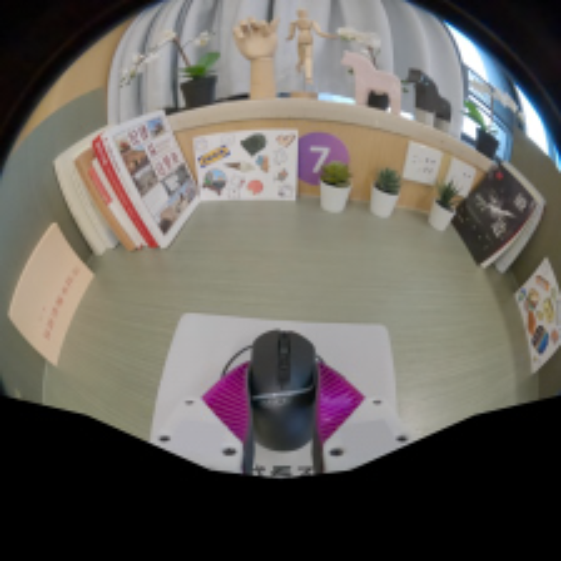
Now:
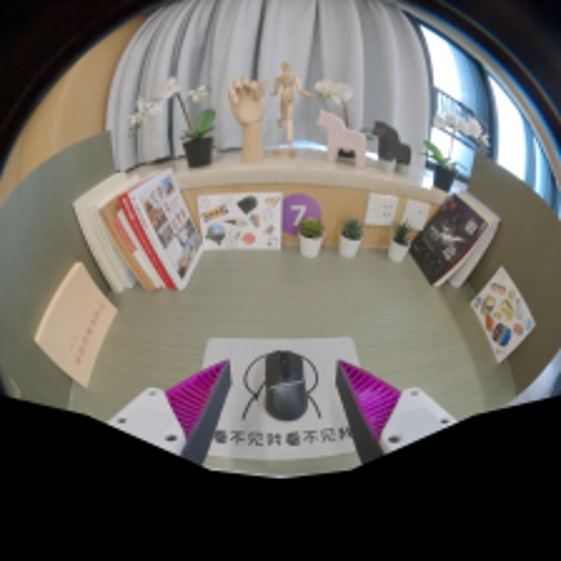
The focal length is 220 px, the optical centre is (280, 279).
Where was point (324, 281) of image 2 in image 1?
[351, 243]
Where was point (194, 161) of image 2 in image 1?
[192, 101]
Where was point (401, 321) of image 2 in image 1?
[448, 308]
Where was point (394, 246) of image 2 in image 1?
[437, 210]
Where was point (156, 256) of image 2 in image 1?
[132, 207]
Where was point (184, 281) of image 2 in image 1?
[167, 237]
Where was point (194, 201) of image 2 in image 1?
[189, 144]
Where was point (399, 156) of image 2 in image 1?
[438, 110]
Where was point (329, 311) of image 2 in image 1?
[356, 285]
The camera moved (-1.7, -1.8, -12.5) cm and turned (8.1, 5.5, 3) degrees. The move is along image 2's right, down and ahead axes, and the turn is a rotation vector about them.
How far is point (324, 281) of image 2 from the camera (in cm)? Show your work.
Same point in image 1: (351, 243)
Lens distortion: small
Without the rotation = (351, 243) rotated by (-8.1, -5.5, -3) degrees = (326, 272)
Disparity in y = 272 - 281 = -9 px, too small to triangulate
Depth by eye ≈ 48.1 cm
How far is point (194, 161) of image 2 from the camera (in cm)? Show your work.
Same point in image 1: (192, 101)
Lens distortion: too large to triangulate
Depth by eye ≈ 47.1 cm
